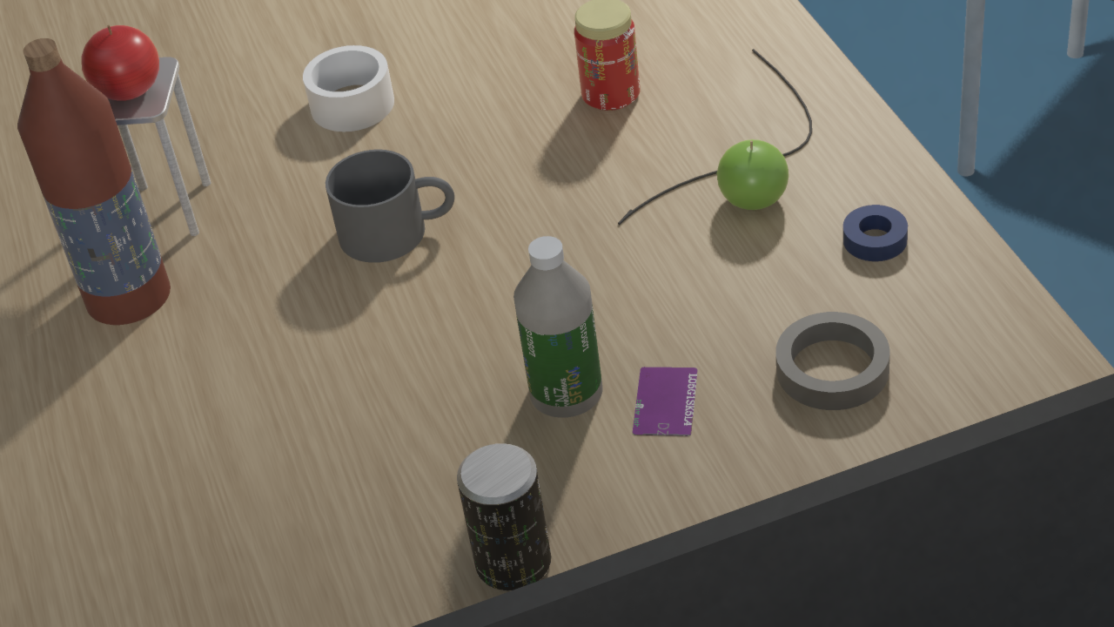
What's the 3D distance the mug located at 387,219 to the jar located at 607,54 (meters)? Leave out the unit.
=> 0.31
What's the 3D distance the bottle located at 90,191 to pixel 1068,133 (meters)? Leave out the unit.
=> 1.94
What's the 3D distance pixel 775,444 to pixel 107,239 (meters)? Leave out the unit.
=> 0.67
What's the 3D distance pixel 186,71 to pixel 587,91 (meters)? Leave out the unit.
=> 0.49
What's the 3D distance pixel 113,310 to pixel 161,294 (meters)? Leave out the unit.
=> 0.05
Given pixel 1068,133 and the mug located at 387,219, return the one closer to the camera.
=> mug located at 387,219
